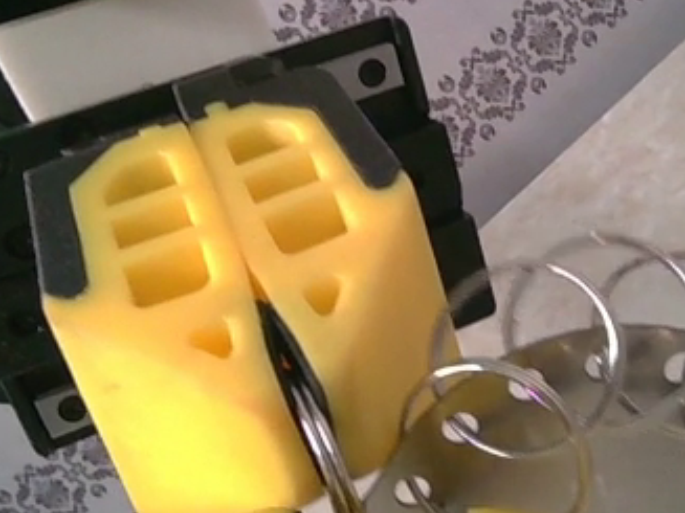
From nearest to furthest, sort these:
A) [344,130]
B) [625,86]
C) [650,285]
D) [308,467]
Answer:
[308,467]
[344,130]
[650,285]
[625,86]

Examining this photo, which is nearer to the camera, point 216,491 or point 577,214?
point 216,491

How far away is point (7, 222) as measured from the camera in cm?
15.0

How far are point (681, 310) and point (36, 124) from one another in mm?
368

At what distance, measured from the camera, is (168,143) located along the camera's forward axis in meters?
0.13

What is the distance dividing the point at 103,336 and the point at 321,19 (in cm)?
60.4

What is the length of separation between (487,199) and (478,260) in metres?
0.57

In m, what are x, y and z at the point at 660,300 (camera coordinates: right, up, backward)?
(0.175, -0.024, -0.445)

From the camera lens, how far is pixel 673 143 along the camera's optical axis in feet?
1.82

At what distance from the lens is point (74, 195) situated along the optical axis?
0.12 meters

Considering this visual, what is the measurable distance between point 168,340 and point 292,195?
29 millimetres

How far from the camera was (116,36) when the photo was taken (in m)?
0.15

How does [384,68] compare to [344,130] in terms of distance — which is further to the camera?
[384,68]

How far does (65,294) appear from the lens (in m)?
0.11

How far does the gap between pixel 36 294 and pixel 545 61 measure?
62.0 cm

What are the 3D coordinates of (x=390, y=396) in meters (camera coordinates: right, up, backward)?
(0.006, -0.017, -0.098)

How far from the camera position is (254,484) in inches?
3.77

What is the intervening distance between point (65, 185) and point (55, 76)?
3.9cm

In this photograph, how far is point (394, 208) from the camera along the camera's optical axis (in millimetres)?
108

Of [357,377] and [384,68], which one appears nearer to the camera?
[357,377]

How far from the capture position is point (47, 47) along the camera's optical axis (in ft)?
0.49

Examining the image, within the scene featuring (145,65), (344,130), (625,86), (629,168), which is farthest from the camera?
(625,86)

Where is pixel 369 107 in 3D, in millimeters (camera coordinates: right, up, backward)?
(6, 31, -173)
